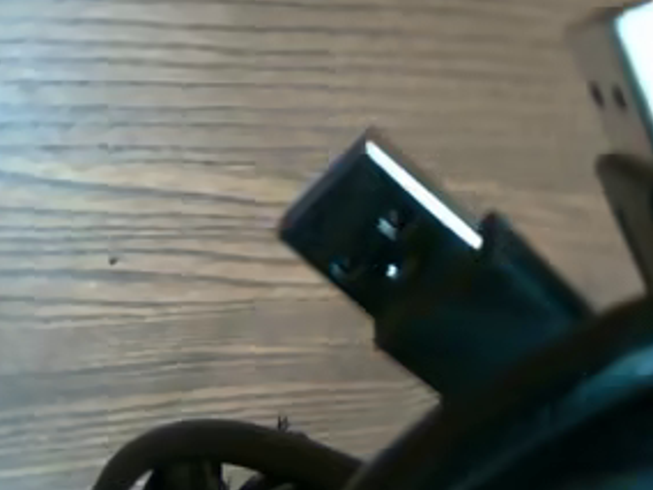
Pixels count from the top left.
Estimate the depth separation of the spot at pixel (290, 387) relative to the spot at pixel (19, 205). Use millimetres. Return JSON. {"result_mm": 70}
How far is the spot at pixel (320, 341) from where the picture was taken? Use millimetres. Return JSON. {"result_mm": 318}
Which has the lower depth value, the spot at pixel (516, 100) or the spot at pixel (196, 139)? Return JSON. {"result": "spot at pixel (196, 139)"}
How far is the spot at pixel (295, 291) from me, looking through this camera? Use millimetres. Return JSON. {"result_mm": 310}
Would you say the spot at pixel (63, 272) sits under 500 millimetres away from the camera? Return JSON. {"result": true}
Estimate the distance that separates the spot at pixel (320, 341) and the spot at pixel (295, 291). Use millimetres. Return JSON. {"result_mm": 25}
